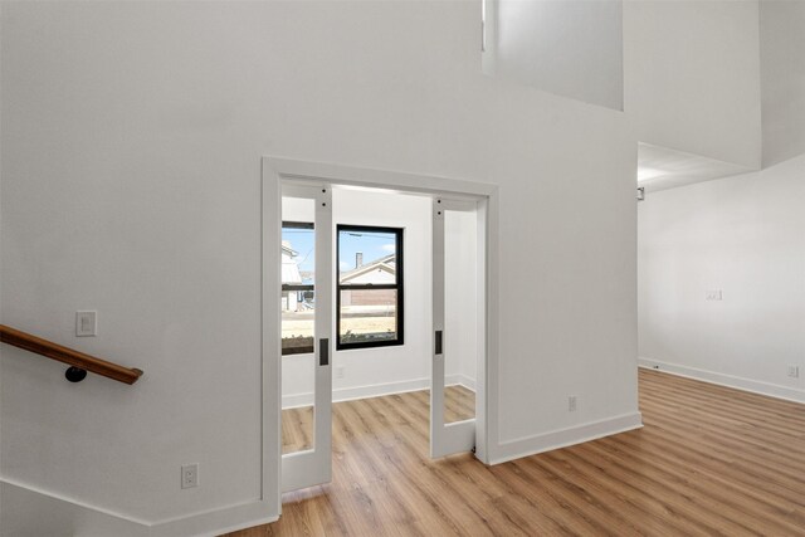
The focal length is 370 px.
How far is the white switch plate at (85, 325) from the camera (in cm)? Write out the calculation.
Edges: (86, 310), (86, 337)
Physical span ≈ 13.7 cm
Span in pixels = 337 - 310 = 27 px
Distance = focal length × physical span / span in pixels = 370 × 13.7 / 27 = 187.7 cm
